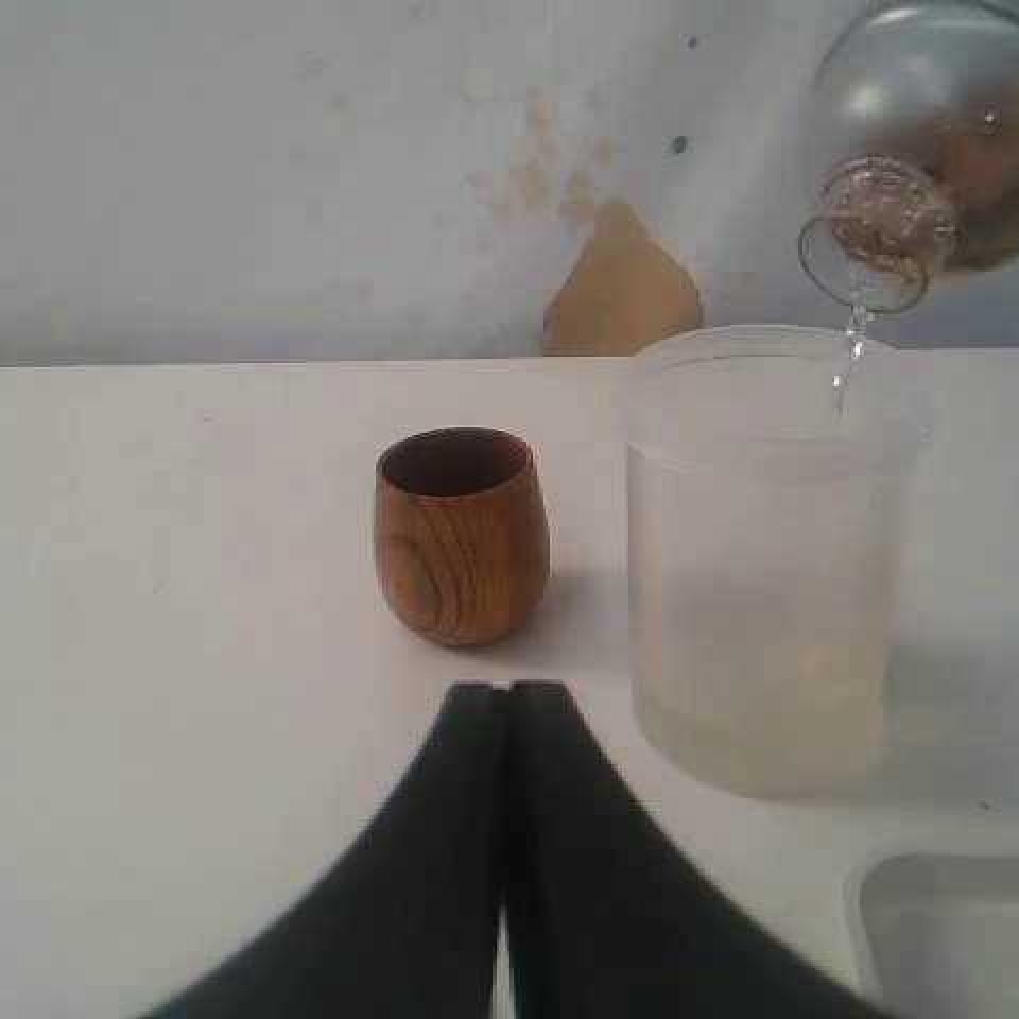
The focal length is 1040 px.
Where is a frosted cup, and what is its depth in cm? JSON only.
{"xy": [769, 565], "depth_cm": 31.8}
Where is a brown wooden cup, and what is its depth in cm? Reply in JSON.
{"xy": [461, 529], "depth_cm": 40.2}
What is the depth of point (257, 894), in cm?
34.8
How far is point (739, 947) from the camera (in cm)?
6.8
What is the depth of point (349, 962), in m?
0.065
